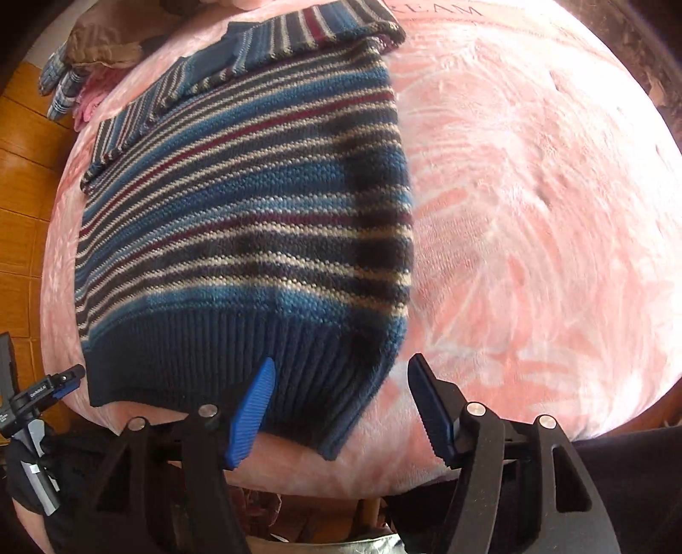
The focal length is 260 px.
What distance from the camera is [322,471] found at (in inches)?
6.31

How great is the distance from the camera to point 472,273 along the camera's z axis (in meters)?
0.160

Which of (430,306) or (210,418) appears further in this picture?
(430,306)

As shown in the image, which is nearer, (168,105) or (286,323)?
(286,323)

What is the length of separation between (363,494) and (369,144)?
10.27 inches

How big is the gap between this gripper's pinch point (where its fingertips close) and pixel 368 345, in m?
0.033

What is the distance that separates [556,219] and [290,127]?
236 mm

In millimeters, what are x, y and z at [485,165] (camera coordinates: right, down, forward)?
(112, -97, 164)

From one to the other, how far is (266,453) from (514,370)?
0.639 feet

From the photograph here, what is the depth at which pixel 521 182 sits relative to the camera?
15.7 centimetres

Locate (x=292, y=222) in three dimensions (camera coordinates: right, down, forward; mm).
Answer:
(-36, -50, 185)

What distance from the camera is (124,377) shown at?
0.218m

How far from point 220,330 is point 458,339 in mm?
176

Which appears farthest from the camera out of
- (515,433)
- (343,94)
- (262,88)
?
(262,88)

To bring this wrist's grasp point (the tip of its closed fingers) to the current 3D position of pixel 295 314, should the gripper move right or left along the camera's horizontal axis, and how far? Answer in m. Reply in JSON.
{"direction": "left", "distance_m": 0.032}

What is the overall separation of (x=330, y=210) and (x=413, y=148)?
85mm

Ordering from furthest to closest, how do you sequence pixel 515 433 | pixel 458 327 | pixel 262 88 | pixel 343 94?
pixel 262 88 > pixel 343 94 > pixel 458 327 > pixel 515 433

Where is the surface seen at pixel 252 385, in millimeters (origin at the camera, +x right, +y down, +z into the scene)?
(-33, 35, 90)

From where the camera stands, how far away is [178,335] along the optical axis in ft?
0.659

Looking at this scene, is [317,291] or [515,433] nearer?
[515,433]

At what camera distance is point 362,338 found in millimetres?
163

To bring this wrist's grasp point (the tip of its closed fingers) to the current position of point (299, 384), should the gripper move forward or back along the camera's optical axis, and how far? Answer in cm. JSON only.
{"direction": "forward", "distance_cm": 4.2}

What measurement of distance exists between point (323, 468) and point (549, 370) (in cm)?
17.8

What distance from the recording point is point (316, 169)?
0.611 feet

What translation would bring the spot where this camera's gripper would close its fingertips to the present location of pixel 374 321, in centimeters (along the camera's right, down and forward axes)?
(1.9, -1.8, 3.0)

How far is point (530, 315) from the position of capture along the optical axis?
14.6cm

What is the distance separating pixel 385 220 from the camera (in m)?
0.160
